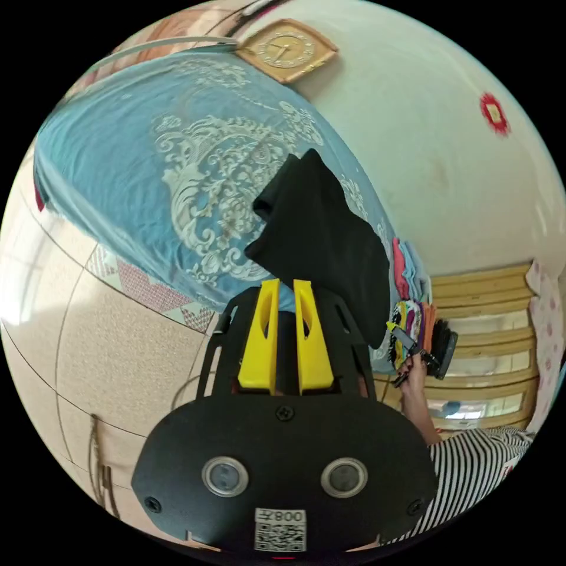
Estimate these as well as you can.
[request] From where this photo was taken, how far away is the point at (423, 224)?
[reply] Around 102.3 cm.
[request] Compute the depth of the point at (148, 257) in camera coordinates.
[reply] Around 22.3 cm.
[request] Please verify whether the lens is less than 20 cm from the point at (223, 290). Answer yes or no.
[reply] No.
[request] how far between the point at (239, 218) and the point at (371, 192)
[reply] Around 101.2 cm.
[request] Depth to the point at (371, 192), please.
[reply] Around 88.1 cm.
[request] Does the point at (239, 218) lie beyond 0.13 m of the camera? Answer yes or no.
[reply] Yes.
